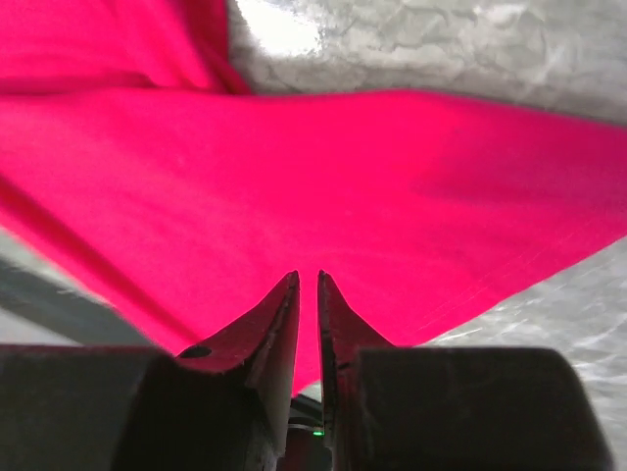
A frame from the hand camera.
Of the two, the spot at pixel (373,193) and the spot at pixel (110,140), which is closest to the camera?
The spot at pixel (373,193)
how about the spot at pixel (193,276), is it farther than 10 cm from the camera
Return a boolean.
True
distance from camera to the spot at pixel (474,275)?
22.3 cm
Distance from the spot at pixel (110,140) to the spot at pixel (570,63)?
24.2 cm
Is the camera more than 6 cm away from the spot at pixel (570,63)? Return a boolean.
True
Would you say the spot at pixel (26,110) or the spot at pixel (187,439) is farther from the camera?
The spot at pixel (26,110)
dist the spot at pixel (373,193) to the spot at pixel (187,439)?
17.0 cm
